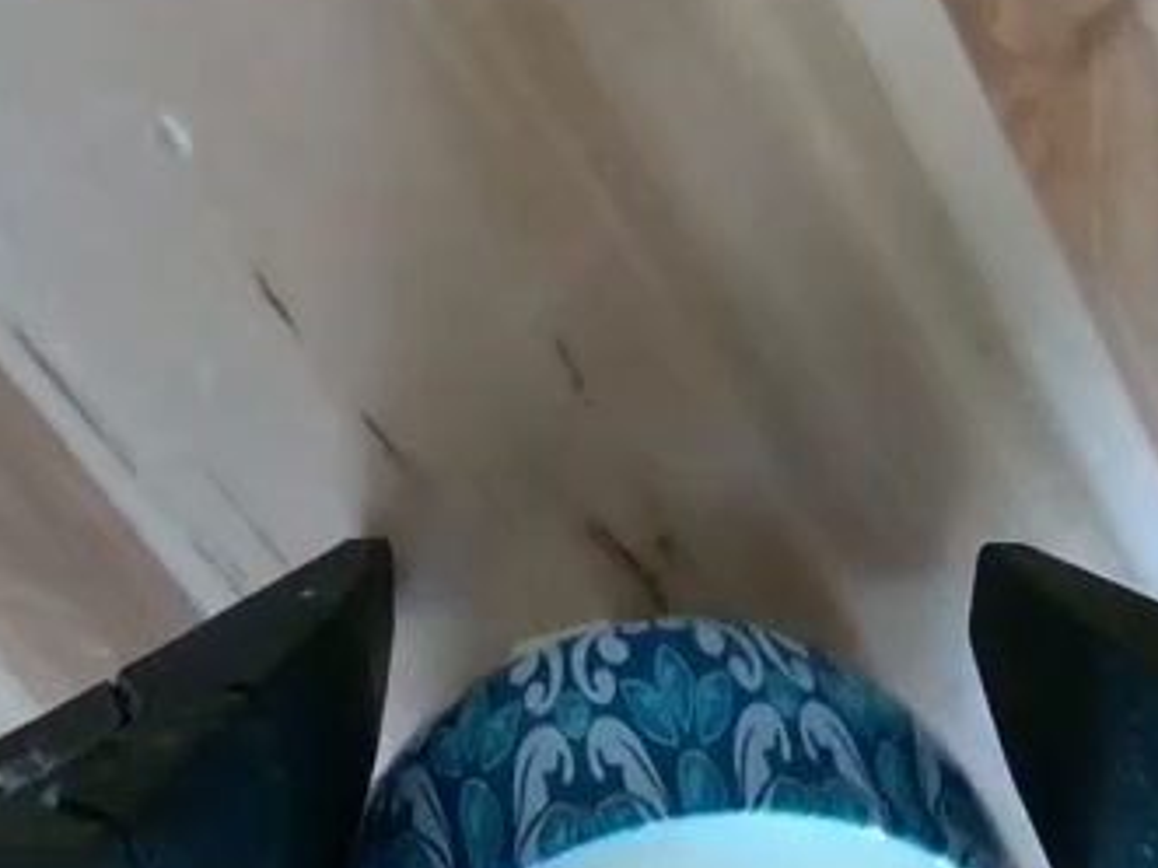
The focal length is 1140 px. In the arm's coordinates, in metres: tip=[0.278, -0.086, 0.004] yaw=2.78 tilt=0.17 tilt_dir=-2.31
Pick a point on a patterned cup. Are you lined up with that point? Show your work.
Patterned cup: at (687, 827)
Going straight down, the gripper lands at: (696, 617)
Gap right in the image ≈ -0.005 m
Gap up in the image ≈ -0.005 m
Image right, in the arm's axes = (cos(yaw), sin(yaw)) = (cos(2.78), sin(2.78)) = (-0.935, 0.354)
Image up, in the arm's axes = (-sin(yaw), cos(yaw)) = (-0.354, -0.935)
Move = gap right × image right + gap up × image up = -0.005 × (-0.935, 0.354) + (-0.005) × (-0.354, -0.935) = (0.006, 0.003) m
Goal = tip + move = (0.278, -0.086) + (0.006, 0.003) = (0.284, -0.083) m
Distance to move = √(0.006² + 0.003²) = 0.007 m
Lined up (within 0.02 m)? 0.007 < 0.02, so yes
